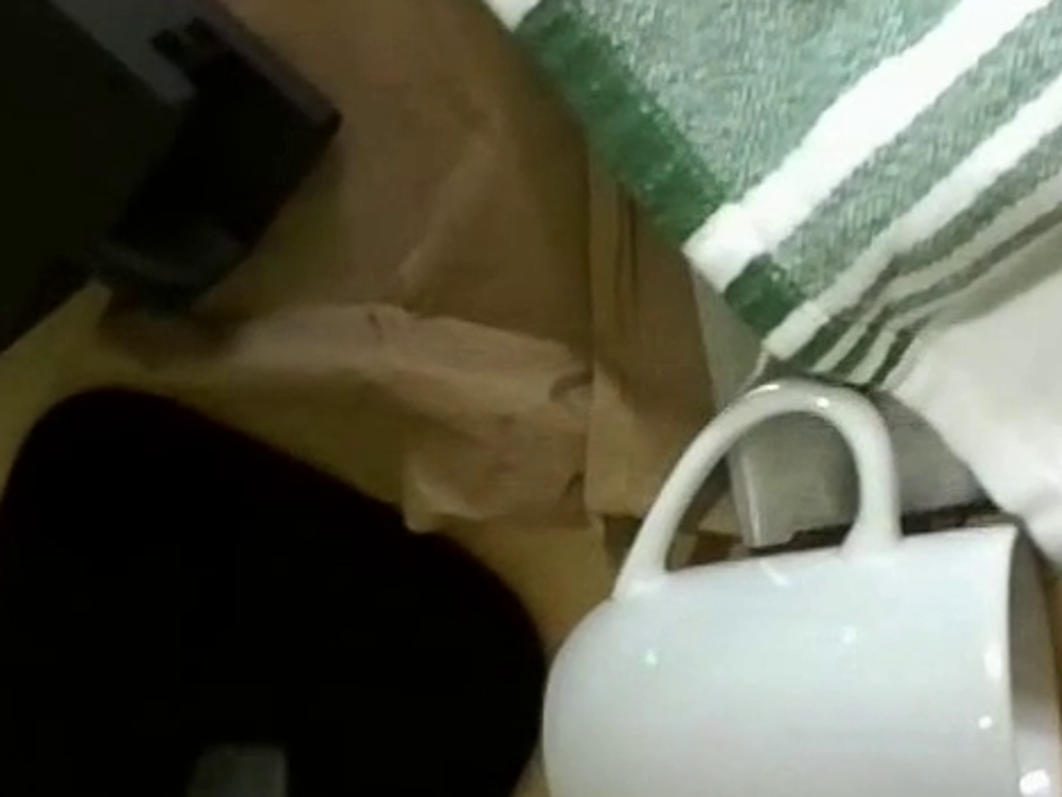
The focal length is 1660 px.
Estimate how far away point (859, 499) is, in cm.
33.5
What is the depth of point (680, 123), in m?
0.31
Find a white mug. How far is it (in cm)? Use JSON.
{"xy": [807, 712], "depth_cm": 32.4}
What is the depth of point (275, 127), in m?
0.35
